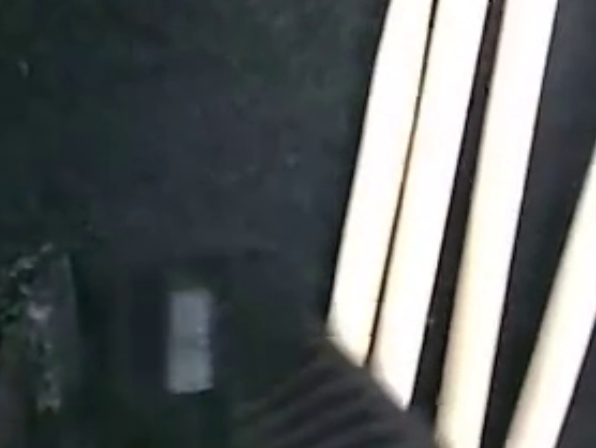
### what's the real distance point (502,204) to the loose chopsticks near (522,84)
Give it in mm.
16 mm

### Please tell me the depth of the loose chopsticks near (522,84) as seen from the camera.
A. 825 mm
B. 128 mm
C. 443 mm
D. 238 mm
B. 128 mm

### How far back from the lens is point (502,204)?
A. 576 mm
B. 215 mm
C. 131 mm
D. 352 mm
C. 131 mm

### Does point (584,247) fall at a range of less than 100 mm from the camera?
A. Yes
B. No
B. No

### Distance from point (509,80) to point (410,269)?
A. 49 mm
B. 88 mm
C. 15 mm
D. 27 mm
D. 27 mm

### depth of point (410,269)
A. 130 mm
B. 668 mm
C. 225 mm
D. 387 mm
A. 130 mm

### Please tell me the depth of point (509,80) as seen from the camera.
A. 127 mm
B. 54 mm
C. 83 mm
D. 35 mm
A. 127 mm

